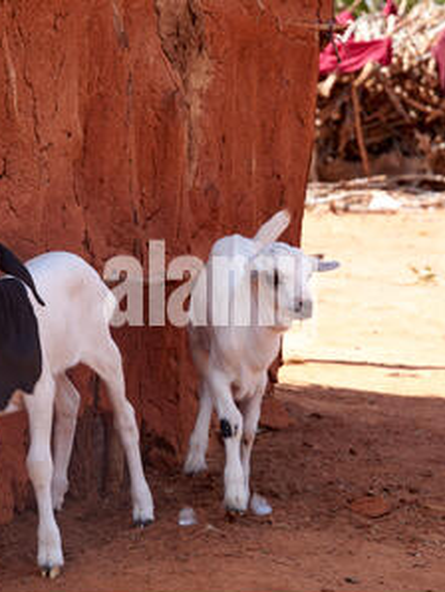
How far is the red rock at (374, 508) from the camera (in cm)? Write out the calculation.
Edge pixels: (350, 508), (394, 505)
Real size ≈ 23.0 cm
Size in the image = √((394 - 350)² + (508 - 505)²) = 44 px
Focal length ≈ 1190 px
Depth = focal length × real size / size in the image = 1190 × 23.0 / 44 = 622.0 cm
